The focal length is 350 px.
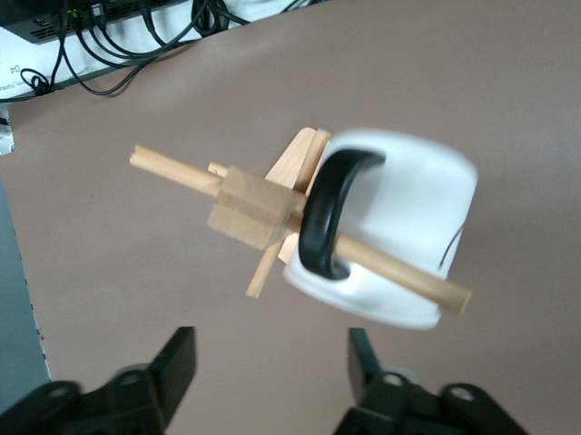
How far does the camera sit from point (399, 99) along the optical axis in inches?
17.58

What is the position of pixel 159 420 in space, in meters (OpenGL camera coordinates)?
(-0.033, -0.050, -0.087)

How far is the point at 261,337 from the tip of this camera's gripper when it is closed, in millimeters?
337

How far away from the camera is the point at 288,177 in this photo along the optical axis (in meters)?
0.463

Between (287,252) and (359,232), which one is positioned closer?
(359,232)

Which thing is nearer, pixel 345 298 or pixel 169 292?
pixel 345 298

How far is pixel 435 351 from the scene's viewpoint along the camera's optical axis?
44.9 centimetres

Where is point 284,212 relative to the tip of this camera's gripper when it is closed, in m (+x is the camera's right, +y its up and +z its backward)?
(0.007, 0.066, 0.032)

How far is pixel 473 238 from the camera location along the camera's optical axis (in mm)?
438

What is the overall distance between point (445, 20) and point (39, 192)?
0.621 meters

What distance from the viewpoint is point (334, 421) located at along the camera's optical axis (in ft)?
1.549

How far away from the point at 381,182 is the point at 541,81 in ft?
1.276

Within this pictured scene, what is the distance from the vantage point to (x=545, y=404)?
431 mm

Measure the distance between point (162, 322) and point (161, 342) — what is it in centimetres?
3.0

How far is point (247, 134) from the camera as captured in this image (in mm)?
478

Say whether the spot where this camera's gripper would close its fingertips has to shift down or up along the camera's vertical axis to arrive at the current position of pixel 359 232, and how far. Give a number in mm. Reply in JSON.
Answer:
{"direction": "up", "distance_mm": 57}

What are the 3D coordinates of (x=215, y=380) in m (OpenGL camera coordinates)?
(-0.110, -0.226, -0.497)

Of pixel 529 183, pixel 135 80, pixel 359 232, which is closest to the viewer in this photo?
pixel 359 232

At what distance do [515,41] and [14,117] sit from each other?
0.709 metres

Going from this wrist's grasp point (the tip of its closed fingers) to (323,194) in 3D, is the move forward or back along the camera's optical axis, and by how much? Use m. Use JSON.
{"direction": "back", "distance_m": 0.018}

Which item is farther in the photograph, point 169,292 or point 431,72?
point 169,292

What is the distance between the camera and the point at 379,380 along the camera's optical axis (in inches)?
4.43

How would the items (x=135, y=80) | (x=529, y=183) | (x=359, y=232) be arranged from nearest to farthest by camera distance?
(x=359, y=232) → (x=529, y=183) → (x=135, y=80)

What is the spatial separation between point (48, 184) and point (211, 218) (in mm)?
525

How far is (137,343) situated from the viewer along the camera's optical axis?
51.4 centimetres

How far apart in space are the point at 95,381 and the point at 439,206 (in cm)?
57.0

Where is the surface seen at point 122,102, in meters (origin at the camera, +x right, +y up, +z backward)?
(-0.248, 0.172, -0.506)
